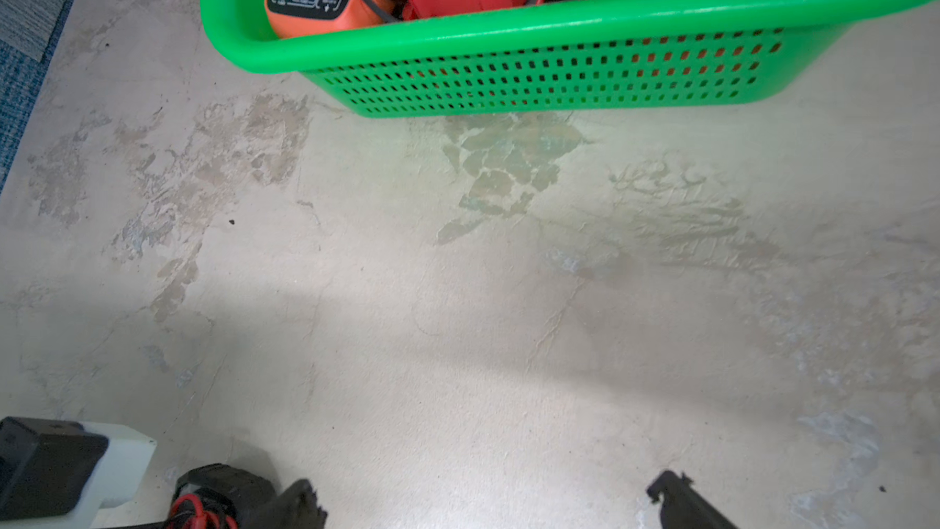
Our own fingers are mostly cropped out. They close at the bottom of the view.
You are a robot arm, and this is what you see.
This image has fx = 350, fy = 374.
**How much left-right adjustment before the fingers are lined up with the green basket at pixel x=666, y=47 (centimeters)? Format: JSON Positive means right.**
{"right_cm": 8}

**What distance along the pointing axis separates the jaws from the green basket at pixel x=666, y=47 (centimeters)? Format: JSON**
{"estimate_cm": 13}

